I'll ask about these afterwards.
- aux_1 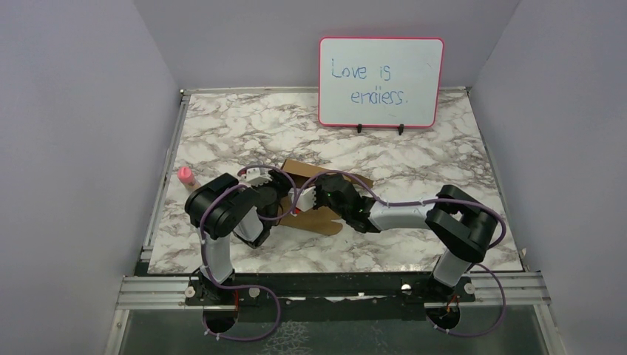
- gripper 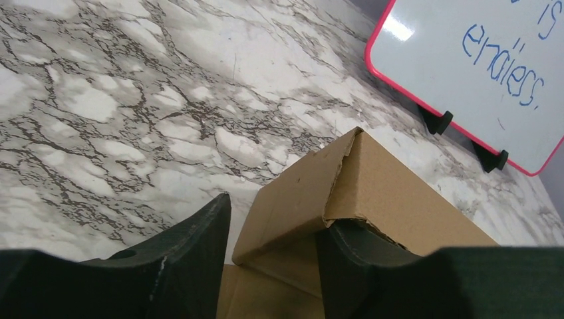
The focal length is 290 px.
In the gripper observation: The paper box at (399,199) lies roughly 63mm from the fingertips.
